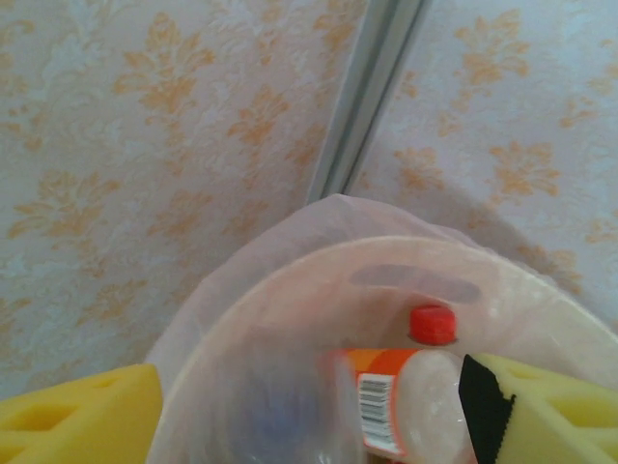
Q: distance the point at column 257, row 221 and the point at column 389, row 394
Options: 165cm | 46cm | 24cm | 87cm
A: 24cm
Q: I'm trying to tell which is farther from the camera, the point at column 257, row 221 or the point at column 20, row 147.
Options: the point at column 257, row 221 | the point at column 20, row 147
A: the point at column 257, row 221
Q: Say the depth of the point at column 161, row 102.
Options: 14cm | 21cm
A: 21cm
Q: Camera distance of the point at column 67, row 380?
Options: 33cm | 16cm | 138cm | 68cm
A: 33cm
Q: What's the depth of the point at column 389, row 394 in this frame?
Options: 31cm | 50cm | 19cm
A: 19cm
Q: Which would the camera see as farther away: the point at column 122, row 345 or the point at column 126, row 230?
Options: the point at column 122, row 345 | the point at column 126, row 230
A: the point at column 122, row 345
